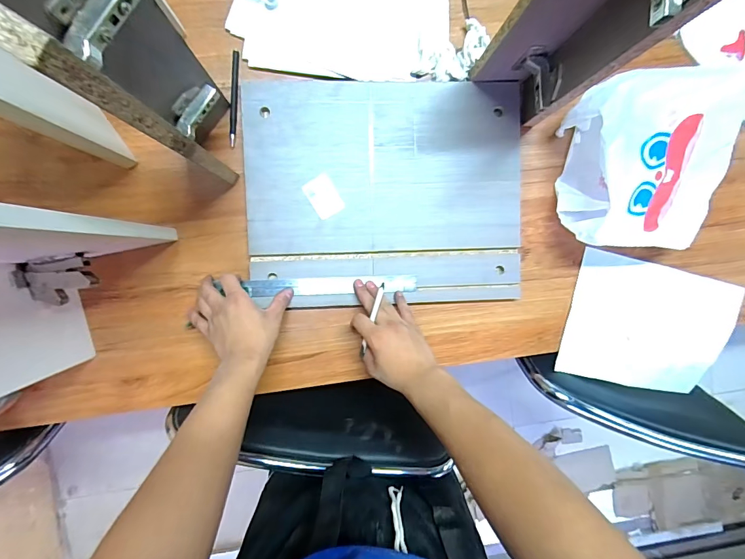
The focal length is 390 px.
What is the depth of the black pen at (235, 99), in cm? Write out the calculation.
Opposite edges: (236, 50), (232, 149)
Actual size across the view ≈ 14.6 cm
Size in pixels = √((236 − 232)² + (149 − 50)²) = 99 px
Distance = focal length × actual size ÷ size in pixels = 390 × 14.6 ÷ 99 = 57.5 cm
